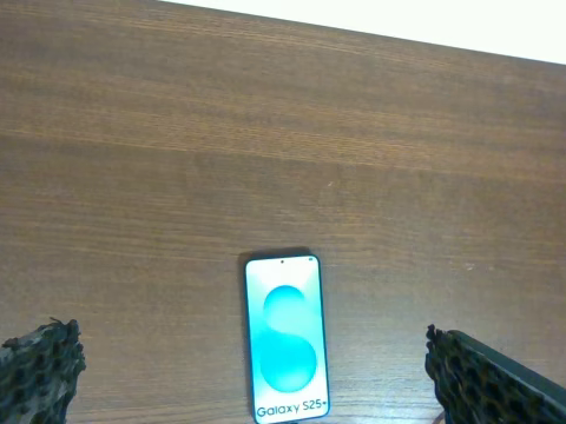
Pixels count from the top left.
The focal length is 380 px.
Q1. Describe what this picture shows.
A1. A phone-like item with a blue and white front marked Galaxy S25 lies on a brown wood-grain surface, with dark, textured gripper fingers at the lower left and right edges.

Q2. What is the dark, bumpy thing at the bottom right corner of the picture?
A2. a gripper finger

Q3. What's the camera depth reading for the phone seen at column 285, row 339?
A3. ~366 mm

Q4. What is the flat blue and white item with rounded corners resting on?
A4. a brown wooden surface

